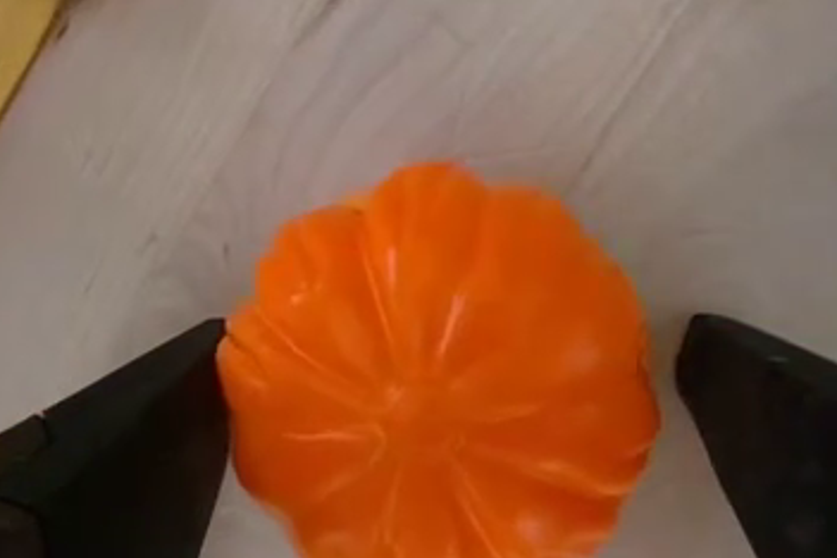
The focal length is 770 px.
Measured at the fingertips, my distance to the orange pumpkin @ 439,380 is 3.2 cm.
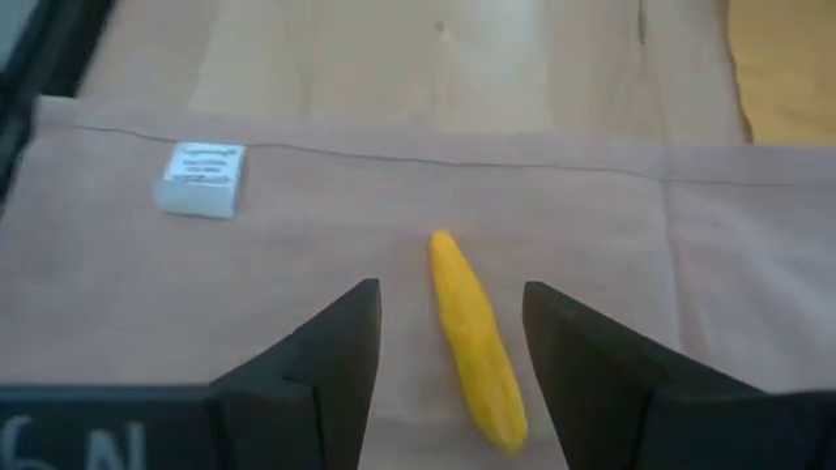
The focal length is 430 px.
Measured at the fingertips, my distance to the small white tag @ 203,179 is 10.1 cm.
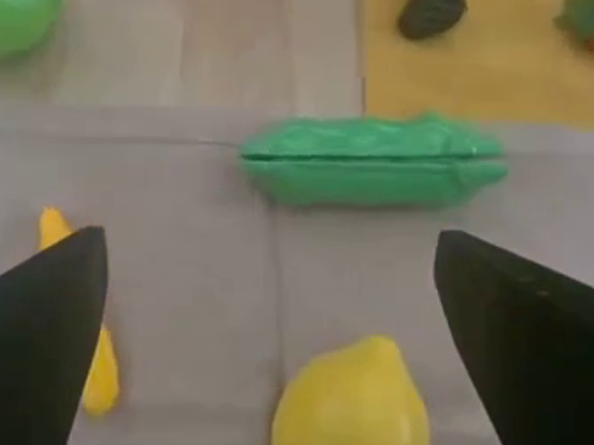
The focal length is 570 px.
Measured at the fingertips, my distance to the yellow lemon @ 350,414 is 7.1 cm.
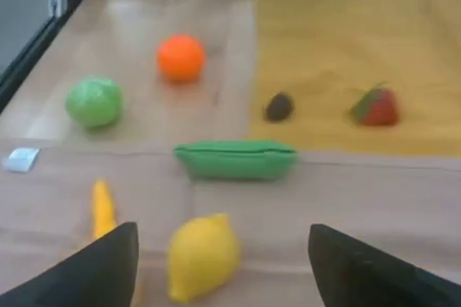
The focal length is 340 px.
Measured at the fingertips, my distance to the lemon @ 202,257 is 9.5 cm.
